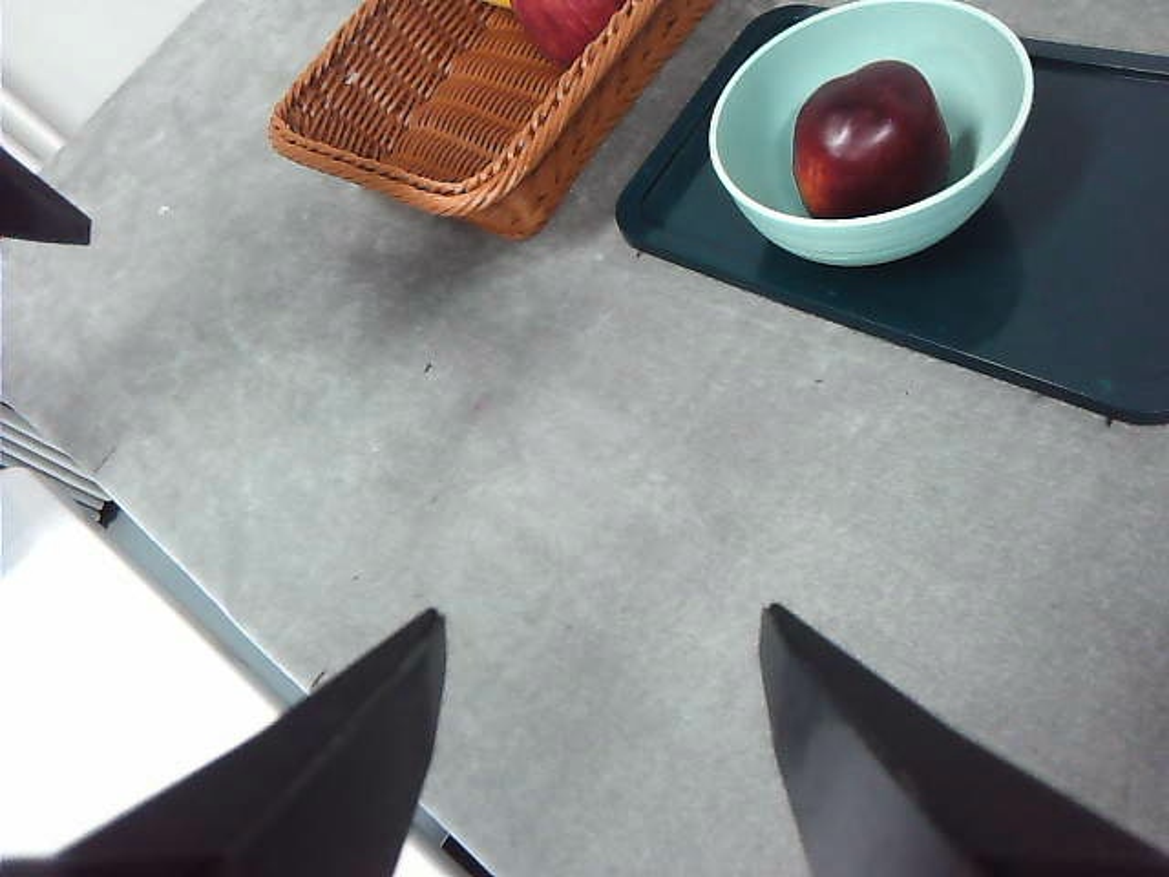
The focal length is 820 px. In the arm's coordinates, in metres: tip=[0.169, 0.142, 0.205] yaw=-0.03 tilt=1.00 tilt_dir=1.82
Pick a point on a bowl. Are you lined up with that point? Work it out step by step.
Bowl: pixel (766, 110)
Where the gripper would land if it went straight down: (821, 813)
Error right in the image: about 0.024 m, ignoring height (the point only appears left of the landing spot because of the viewpoint)
Error up in the image: about 0.276 m
Image right, in the arm's axes = (cos(yaw), sin(yaw)) = (cos(-0.03), sin(-0.03)) = (1.000, -0.030)
Image up, in the arm's axes = (-sin(yaw), cos(yaw)) = (0.030, 1.000)
Move = error right * image right + error up * image up = 0.024 * (1.000, -0.030) + 0.276 * (0.030, 1.000) = (0.032, 0.275) m
Goal = tip + move = (0.169, 0.142) + (0.032, 0.275) = (0.201, 0.417) m
Distance to move = sqrt(0.032^2 + 0.275^2) = 0.277 m
Lined up (within 0.02 m)? 0.277 >= 0.02, so no
